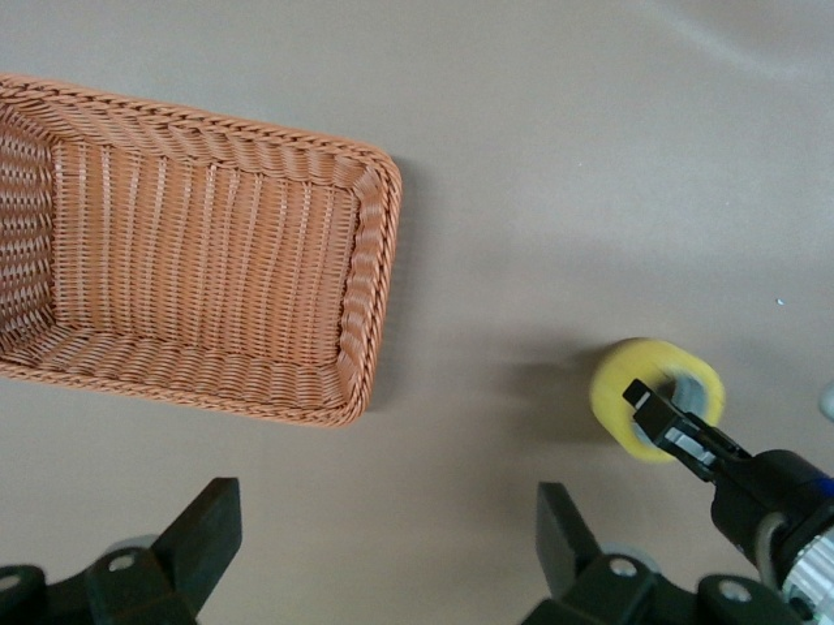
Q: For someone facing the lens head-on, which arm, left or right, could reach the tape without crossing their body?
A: left
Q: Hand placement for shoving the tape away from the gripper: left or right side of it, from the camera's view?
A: left
